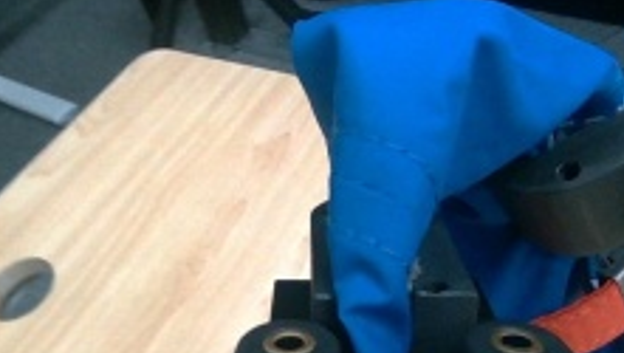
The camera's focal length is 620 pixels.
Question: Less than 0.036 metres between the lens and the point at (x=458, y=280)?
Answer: nope

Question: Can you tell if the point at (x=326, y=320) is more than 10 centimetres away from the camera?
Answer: nope

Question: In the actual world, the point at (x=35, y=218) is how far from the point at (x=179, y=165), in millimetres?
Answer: 113 millimetres

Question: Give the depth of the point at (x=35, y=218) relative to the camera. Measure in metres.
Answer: 0.451 metres

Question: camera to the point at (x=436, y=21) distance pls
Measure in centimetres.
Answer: 8.5 centimetres

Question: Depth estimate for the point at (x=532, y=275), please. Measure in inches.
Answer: 4.0 inches

